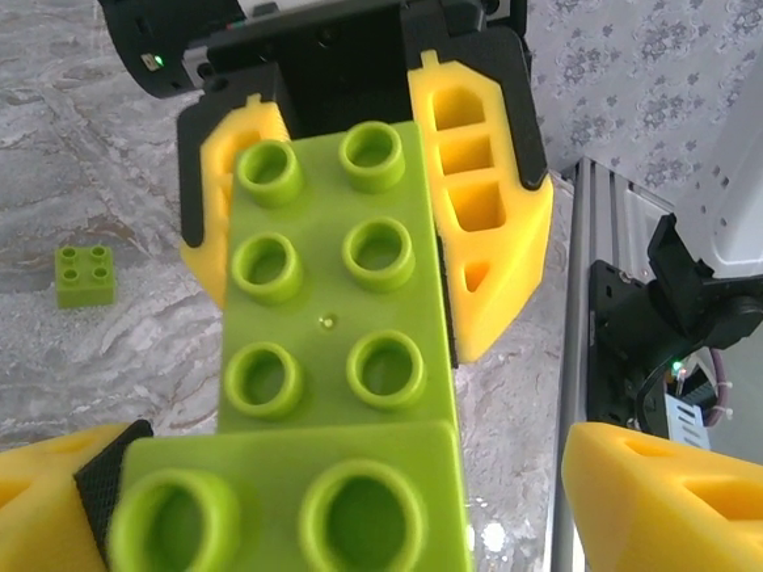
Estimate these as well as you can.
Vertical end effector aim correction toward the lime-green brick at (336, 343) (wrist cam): up
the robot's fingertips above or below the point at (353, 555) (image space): above
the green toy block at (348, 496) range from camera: 5 centimetres
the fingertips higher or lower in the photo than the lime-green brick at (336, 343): lower
